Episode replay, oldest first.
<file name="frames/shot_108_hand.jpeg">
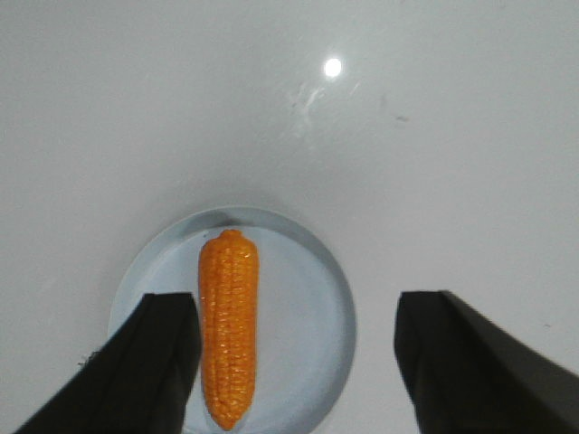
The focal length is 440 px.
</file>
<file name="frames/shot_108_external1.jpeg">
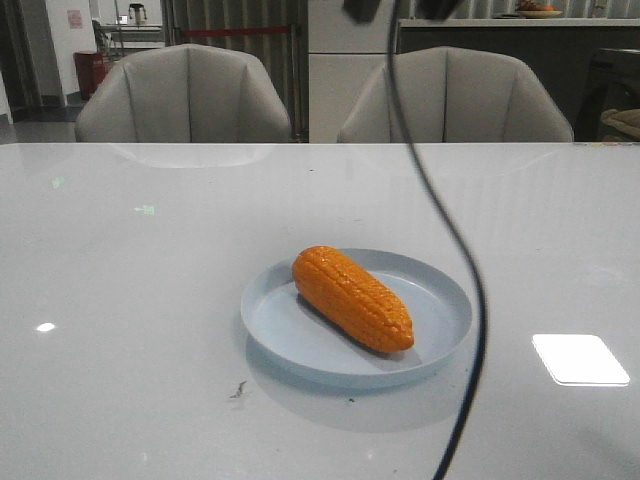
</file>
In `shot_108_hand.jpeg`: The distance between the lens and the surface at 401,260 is 36 centimetres.
